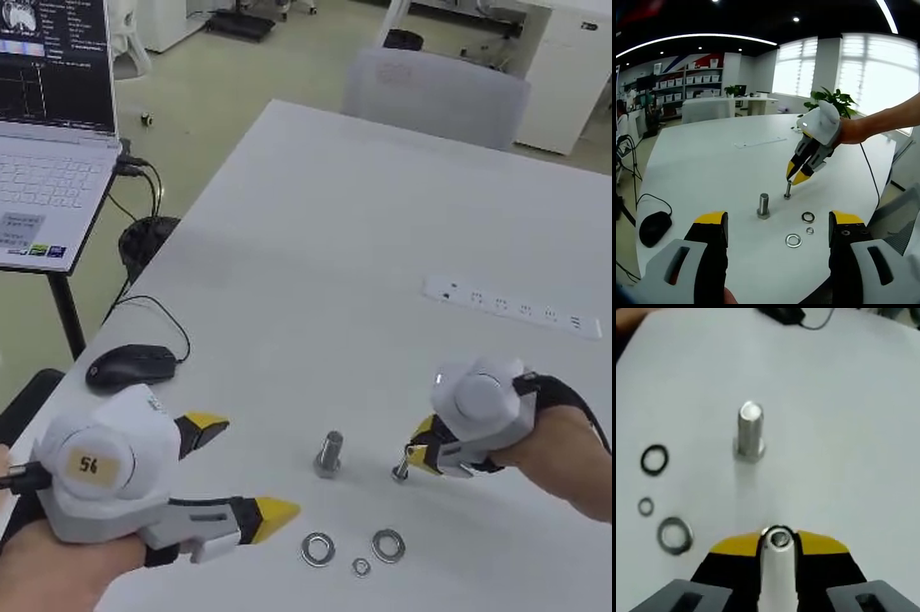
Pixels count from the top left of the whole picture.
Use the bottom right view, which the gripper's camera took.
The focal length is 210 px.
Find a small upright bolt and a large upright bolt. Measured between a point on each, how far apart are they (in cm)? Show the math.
Small upright bolt: at (777, 539), depth ≈ 12.6 cm
Large upright bolt: at (750, 429), depth ≈ 16.0 cm
Offset in the image plane ≈ 7.5 cm
Depth offset = 16.0 − 12.6 = 3.4 cm
Total distance = √(offset in the image plane² + depth offset²) = √(7.5² + 3.4²) = 8.2 cm
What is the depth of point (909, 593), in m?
0.15
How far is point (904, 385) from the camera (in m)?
0.29
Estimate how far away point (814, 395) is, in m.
0.25
